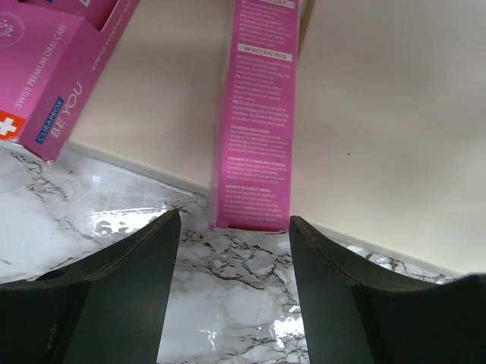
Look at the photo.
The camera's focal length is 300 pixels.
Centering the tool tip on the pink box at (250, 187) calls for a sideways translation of 0.9 centimeters right.
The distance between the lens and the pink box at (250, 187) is 12.9 centimeters.
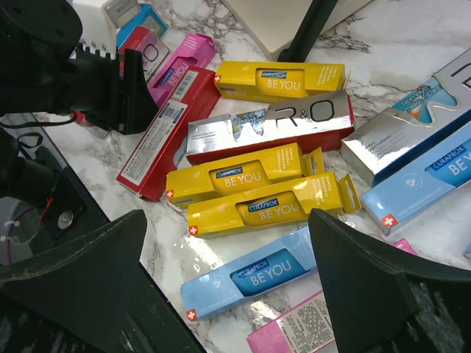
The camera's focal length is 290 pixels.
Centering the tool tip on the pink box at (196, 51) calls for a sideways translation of 5.1 centimeters left.
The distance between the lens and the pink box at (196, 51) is 42.1 centimeters.
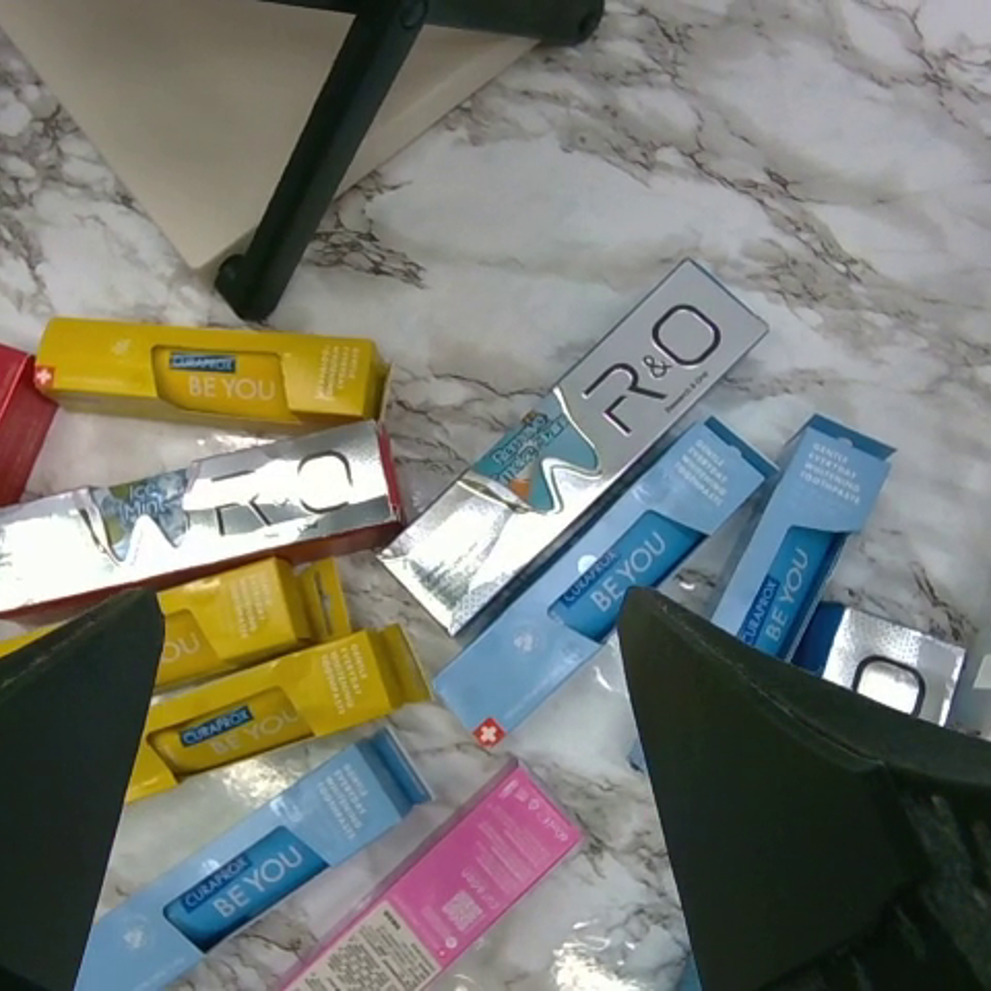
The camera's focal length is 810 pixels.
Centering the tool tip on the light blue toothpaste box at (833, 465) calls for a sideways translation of 17.7 centimeters right.
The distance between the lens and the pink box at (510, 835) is 31.7 centimeters.
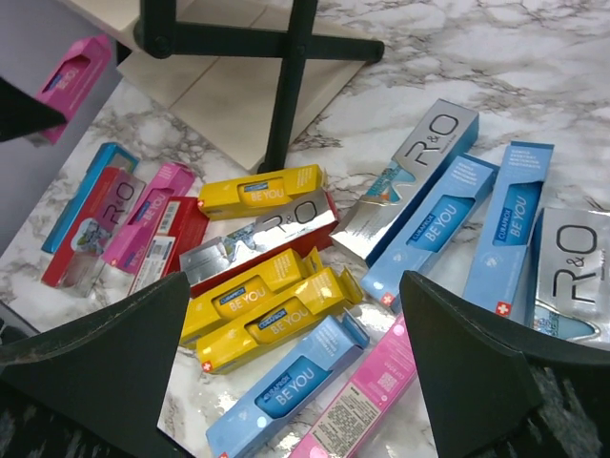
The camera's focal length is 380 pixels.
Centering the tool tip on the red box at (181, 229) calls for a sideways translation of 14.5 centimeters left.
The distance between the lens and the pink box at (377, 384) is 30.2 centimeters.
